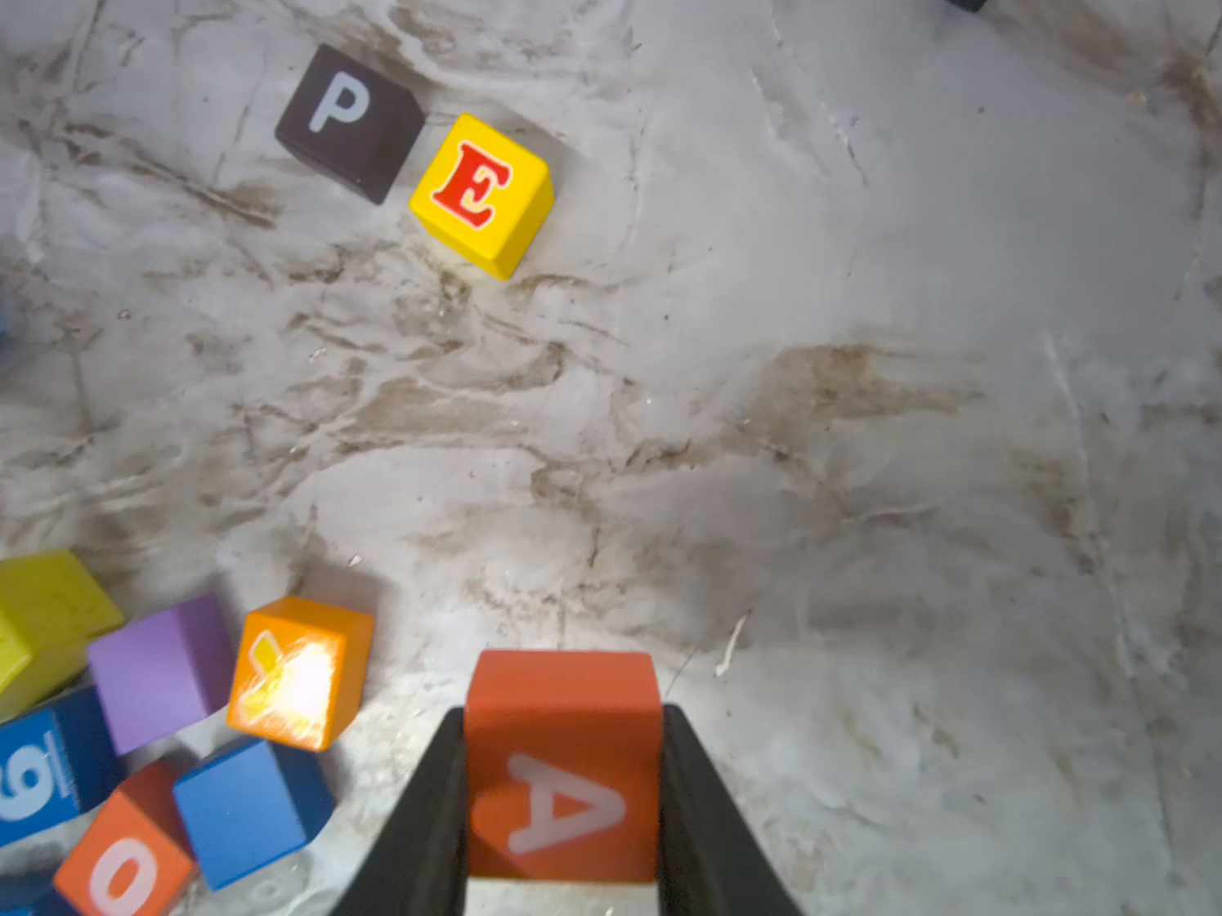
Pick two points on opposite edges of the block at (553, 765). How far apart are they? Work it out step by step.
Real size ~ 2.8 cm
Edge pixels: (468, 762), (660, 769)
Apparent size = sqrt((660 - 468)**2 + (769 - 762)**2) = 192 px
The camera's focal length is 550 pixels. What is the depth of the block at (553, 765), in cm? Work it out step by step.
Distance = focal length * real size / apparent size = 550 * 2.8 / 192 = 8.0 cm
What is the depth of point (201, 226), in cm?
17.2
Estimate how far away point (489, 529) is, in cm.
16.0
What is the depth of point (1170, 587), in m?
0.146
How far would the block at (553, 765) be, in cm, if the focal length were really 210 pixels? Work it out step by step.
Distance = focal length * real size / apparent size = 210 * 2.8 / 192 = 3.1 cm
